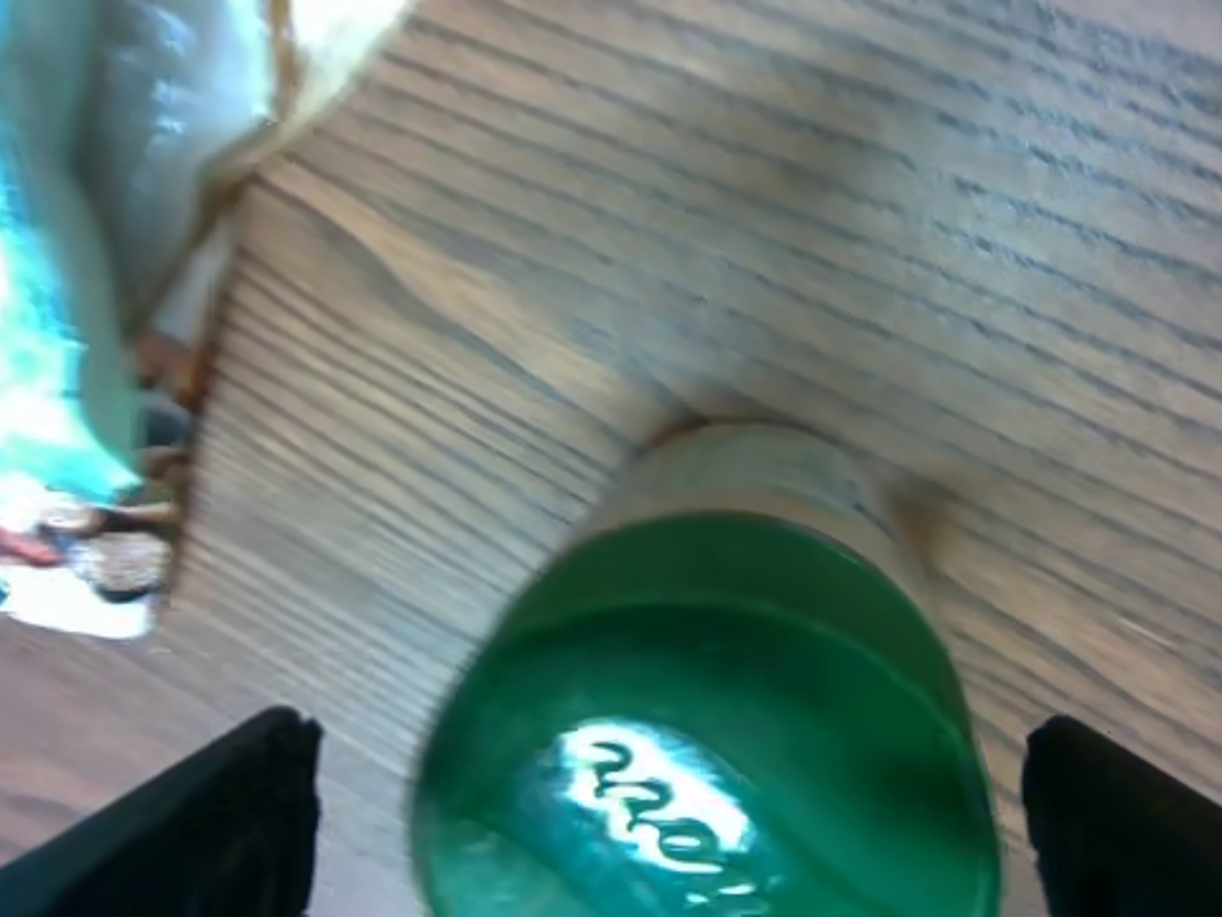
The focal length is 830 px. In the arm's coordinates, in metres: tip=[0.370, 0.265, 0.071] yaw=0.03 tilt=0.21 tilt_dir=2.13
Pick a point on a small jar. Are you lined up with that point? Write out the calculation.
Small jar: pixel (701, 739)
Where the gripper would land: (691, 757)
Error right in the picture: about 0.002 m
Error up in the picture: about 0.011 m
Picture right, in the arm's axes = (cos(yaw), sin(yaw)) = (cos(0.03), sin(0.03)) = (1.000, 0.030)
Picture up, in the arm's axes = (-sin(yaw), cos(yaw)) = (-0.030, 1.000)
Move = error right * picture right + error up * picture up = 0.002 * (1.000, 0.030) + 0.011 * (-0.030, 1.000) = (0.002, 0.011) m
Goal = tip + move = (0.370, 0.265) + (0.002, 0.011) = (0.372, 0.276) m
Length of the move = sqrt(0.002^2 + 0.011^2) = 0.011 m
Lined up (within 0.02 m)? 0.011 < 0.02, so yes
